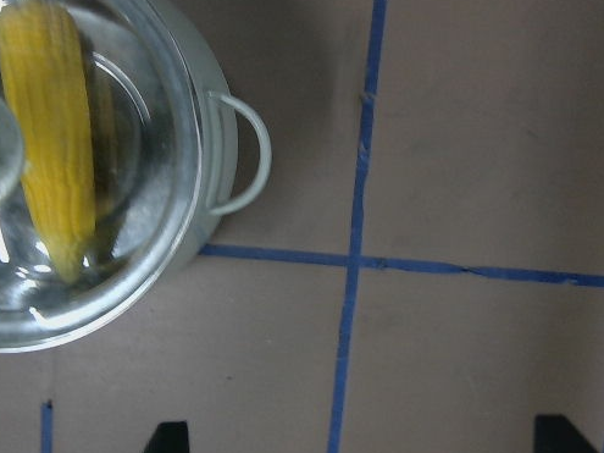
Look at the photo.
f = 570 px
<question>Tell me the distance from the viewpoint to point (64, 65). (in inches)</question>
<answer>14.0 inches</answer>
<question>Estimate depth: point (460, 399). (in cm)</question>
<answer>47.4 centimetres</answer>
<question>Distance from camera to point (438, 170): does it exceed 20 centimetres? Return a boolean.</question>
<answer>True</answer>
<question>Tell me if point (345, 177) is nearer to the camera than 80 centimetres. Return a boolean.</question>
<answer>True</answer>
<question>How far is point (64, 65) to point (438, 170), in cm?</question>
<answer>27.6 centimetres</answer>
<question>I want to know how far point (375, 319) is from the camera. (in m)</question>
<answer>0.465 metres</answer>
